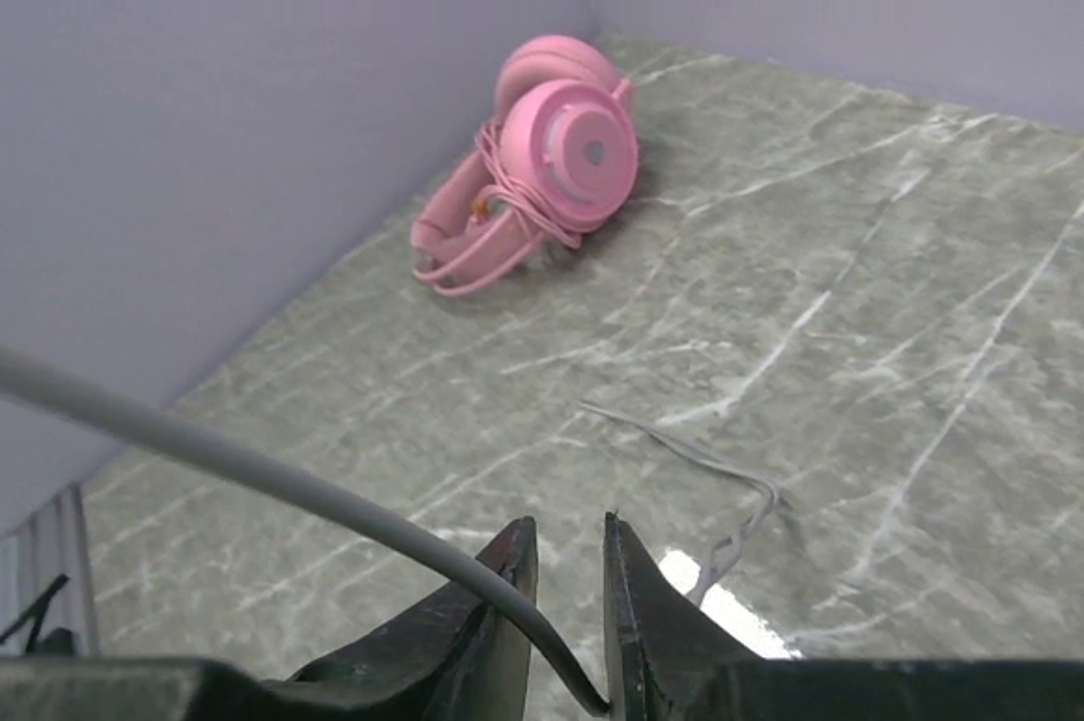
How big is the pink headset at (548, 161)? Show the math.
Real size ≈ 20.1 cm
Endpoints: (476, 289), (607, 58)
Size in pixels = sqrt((607 - 476)^2 + (289 - 58)^2) = 266 px
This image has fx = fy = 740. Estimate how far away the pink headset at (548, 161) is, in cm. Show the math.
Distance from the camera = focal length * real size / size in pixels = 740 * 20.1 / 266 = 55.9 cm
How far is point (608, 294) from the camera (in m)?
0.528
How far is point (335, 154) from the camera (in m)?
0.698
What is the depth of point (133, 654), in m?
0.534
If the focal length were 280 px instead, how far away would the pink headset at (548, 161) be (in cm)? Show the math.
Distance from the camera = focal length * real size / size in pixels = 280 * 20.1 / 266 = 21.2 cm
